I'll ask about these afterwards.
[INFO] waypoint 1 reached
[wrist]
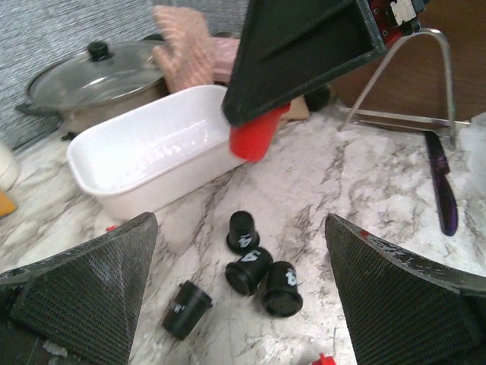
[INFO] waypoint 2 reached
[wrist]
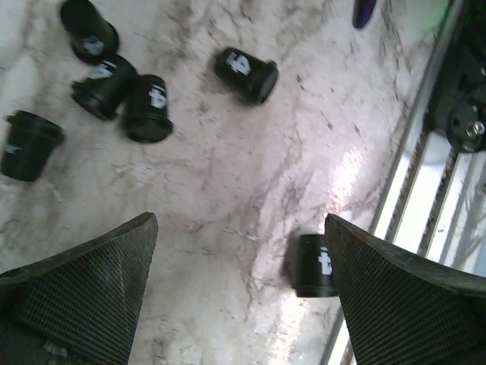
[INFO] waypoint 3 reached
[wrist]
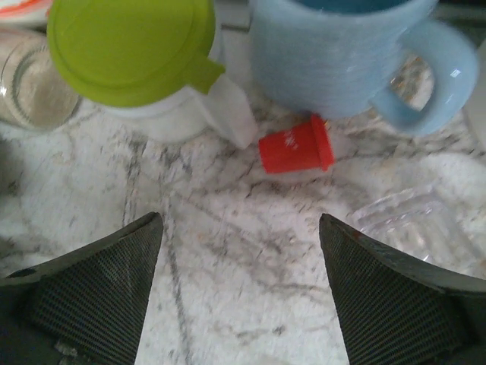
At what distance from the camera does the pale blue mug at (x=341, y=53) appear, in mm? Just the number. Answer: 136
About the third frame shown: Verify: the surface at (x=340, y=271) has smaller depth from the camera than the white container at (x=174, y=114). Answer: Yep
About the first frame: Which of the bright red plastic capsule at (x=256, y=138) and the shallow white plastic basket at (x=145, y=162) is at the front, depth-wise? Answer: bright red plastic capsule
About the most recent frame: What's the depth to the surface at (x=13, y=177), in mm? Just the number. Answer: 222
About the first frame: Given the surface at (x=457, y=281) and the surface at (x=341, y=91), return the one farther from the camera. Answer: surface at (x=341, y=91)
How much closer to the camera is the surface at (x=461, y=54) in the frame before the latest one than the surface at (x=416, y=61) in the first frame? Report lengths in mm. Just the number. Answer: 119
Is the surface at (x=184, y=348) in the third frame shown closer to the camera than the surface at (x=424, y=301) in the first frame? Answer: Nope
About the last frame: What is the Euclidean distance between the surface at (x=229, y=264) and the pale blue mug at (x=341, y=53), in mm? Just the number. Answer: 141
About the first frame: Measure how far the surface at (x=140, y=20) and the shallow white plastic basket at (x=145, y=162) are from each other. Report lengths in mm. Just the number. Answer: 466
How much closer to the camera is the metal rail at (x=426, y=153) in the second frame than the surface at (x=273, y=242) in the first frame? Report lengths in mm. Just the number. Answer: 78
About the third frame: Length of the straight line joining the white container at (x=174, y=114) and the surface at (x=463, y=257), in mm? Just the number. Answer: 198
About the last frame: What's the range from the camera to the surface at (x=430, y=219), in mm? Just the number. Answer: 190
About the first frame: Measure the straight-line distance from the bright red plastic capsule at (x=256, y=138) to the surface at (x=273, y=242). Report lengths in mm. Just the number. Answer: 183
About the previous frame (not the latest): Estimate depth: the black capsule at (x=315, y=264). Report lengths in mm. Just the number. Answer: 205
